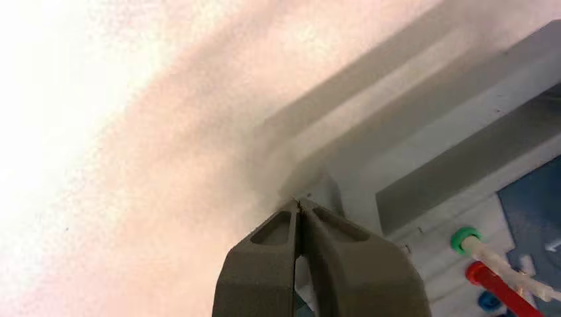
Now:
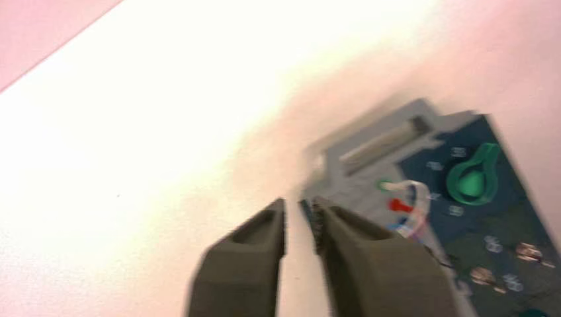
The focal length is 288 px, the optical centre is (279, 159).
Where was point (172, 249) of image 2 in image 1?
out of view
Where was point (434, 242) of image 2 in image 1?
out of view
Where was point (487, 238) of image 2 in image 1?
out of view
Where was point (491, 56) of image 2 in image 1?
out of view
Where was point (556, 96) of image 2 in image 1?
out of view
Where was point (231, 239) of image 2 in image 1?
on the gripper
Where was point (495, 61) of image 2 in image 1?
out of view
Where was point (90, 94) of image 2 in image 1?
out of view
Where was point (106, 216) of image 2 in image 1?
out of view
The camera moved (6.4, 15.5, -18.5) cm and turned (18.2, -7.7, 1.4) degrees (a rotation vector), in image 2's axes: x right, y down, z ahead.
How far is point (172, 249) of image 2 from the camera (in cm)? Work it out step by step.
In image 1: out of view, so can't triangulate
Depth ≈ 38.6 cm
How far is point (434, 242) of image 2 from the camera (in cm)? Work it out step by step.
In image 1: out of view, so can't triangulate
Depth ≈ 30.6 cm
